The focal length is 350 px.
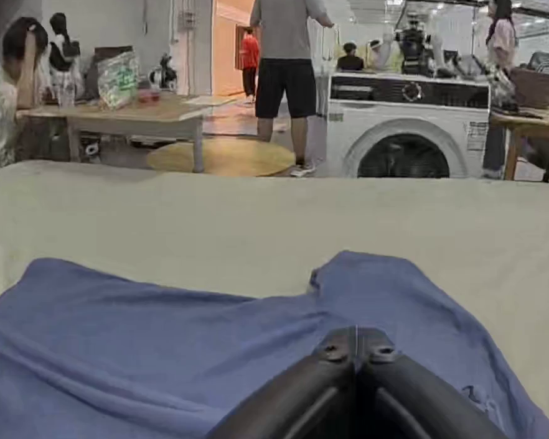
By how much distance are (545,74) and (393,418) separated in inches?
69.20

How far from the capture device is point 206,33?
5.829 meters

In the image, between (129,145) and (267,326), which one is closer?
(267,326)

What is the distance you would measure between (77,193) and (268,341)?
0.742 meters

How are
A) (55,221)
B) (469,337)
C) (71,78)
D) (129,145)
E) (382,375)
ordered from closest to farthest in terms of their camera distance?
(382,375), (469,337), (55,221), (71,78), (129,145)

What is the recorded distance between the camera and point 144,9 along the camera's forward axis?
5252 millimetres

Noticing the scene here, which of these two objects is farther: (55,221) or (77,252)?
(55,221)

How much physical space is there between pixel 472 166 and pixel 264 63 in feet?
5.967

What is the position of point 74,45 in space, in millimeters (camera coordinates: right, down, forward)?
(-2220, -1704, 3128)

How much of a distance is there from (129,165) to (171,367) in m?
3.332

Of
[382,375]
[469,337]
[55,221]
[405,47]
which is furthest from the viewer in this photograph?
[405,47]

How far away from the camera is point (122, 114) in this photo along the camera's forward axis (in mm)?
1112

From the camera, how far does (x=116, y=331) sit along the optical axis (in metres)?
0.399

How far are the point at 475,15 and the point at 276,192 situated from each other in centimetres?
776.7

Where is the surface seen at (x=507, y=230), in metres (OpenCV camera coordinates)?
(0.455, 0.032, 0.595)

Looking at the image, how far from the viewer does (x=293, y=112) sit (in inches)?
100.31

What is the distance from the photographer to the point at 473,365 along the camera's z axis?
0.306m

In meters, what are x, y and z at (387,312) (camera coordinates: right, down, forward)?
(0.129, 0.113, 0.396)

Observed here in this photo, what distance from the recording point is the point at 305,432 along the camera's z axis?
0.072 meters

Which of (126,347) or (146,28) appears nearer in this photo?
(126,347)

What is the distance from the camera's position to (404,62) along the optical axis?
284.4 cm

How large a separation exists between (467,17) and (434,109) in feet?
23.250

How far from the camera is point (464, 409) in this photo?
6.4 centimetres
